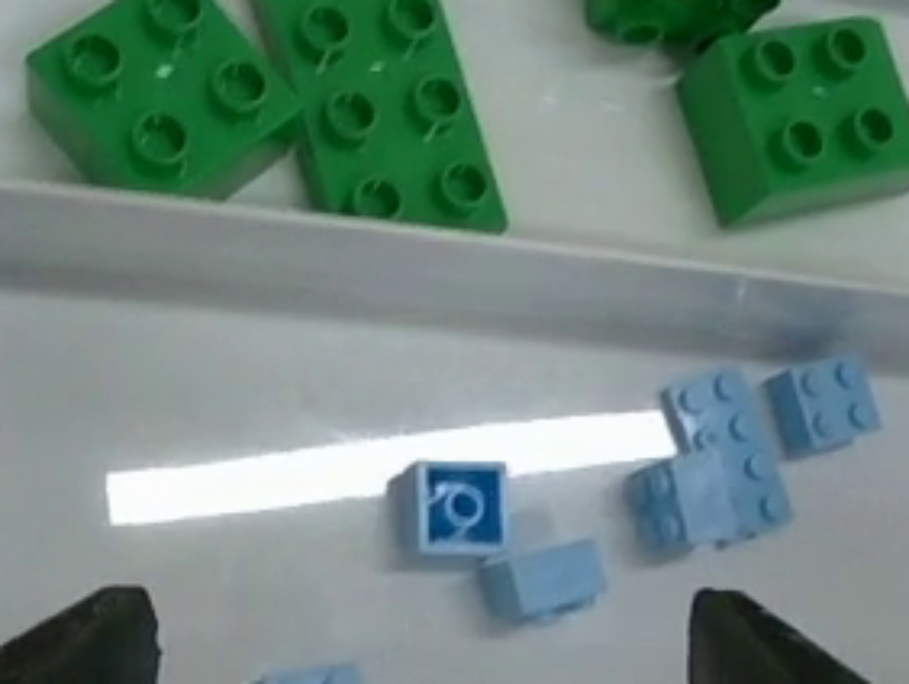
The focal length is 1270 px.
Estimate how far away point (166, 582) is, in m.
0.208
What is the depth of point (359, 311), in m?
0.222
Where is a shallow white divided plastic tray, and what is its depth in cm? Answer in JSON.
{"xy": [162, 395], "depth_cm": 21.2}
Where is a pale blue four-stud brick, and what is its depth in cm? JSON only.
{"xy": [820, 398], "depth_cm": 23.7}
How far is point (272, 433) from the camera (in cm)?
21.6
